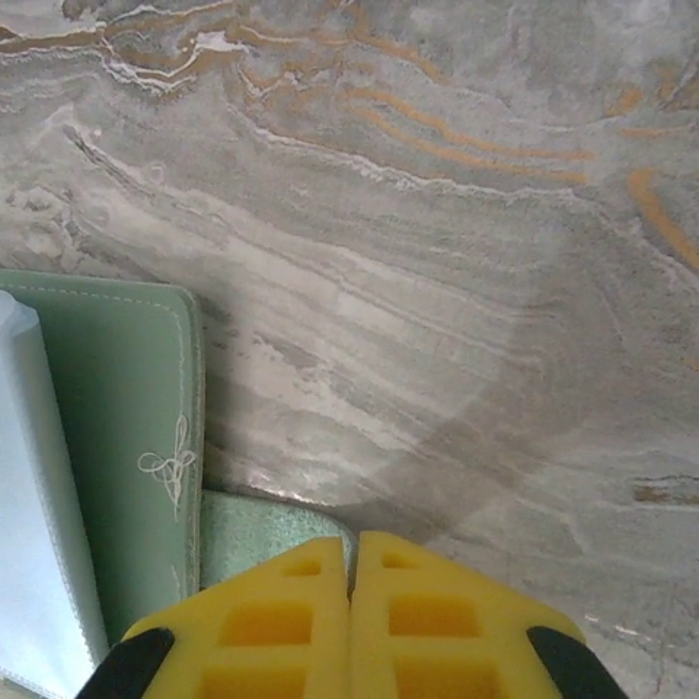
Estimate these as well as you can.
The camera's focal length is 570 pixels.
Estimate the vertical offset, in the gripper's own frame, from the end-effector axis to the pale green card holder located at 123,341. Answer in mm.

Shift 25 mm up.

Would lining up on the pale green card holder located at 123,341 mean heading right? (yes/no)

no

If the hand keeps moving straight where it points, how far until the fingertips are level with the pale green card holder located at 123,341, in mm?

Looks like 35 mm.

